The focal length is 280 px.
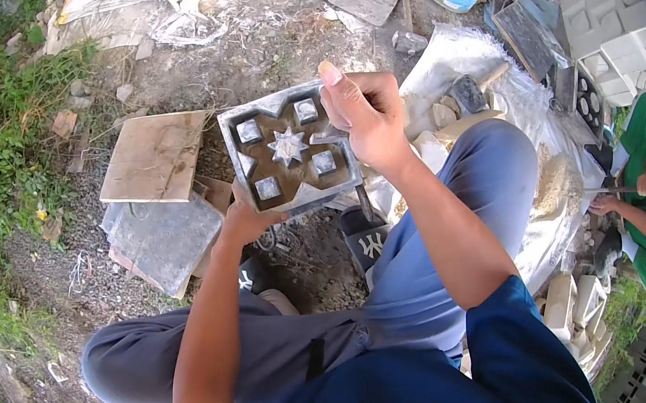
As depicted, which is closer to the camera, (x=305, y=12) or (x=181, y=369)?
(x=181, y=369)

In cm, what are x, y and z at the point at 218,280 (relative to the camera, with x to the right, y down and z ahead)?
(-14.5, 11.2, 36.0)

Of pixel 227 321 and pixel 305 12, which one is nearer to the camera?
pixel 227 321

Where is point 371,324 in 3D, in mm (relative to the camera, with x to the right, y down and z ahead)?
(86, 203, 428)

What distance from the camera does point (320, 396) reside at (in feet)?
0.829

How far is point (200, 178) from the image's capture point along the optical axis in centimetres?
61.5

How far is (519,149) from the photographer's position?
283 millimetres

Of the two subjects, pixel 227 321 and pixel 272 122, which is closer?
pixel 227 321

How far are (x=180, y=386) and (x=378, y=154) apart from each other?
0.334m

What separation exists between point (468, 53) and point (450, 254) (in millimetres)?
683

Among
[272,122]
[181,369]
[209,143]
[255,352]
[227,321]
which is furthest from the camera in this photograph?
[209,143]

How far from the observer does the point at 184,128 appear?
599 millimetres

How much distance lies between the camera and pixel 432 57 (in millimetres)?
650

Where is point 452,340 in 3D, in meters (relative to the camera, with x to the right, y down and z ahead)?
(0.234, 0.233, 0.401)

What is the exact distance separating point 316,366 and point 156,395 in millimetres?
248

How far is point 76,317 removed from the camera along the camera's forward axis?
22.77 inches

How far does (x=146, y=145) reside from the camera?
57.1cm

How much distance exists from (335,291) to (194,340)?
1.444ft

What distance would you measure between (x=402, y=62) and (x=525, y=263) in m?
0.726

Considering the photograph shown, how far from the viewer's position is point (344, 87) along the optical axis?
212 mm

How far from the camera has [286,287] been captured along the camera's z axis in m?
0.665

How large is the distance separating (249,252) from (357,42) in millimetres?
617

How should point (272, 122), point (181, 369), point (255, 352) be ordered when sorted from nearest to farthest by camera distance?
point (181, 369) → point (255, 352) → point (272, 122)
